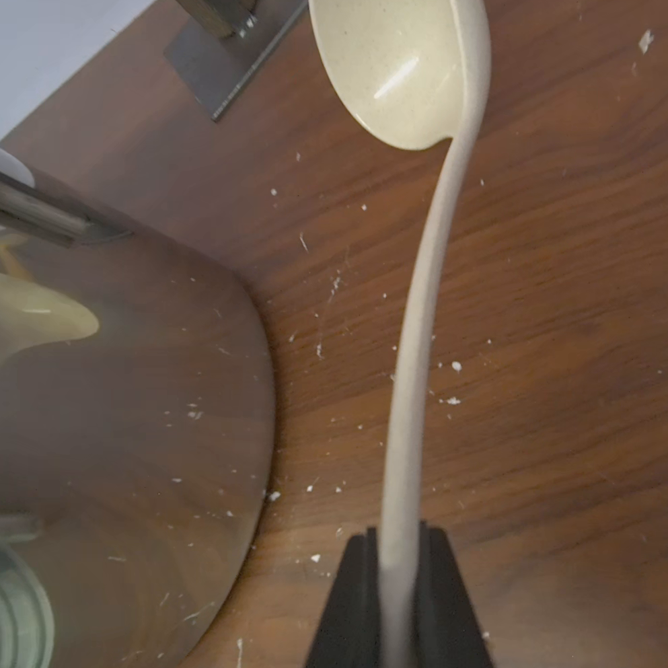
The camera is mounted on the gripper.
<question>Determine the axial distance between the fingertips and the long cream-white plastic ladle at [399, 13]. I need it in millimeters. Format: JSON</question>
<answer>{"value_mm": 128}</answer>
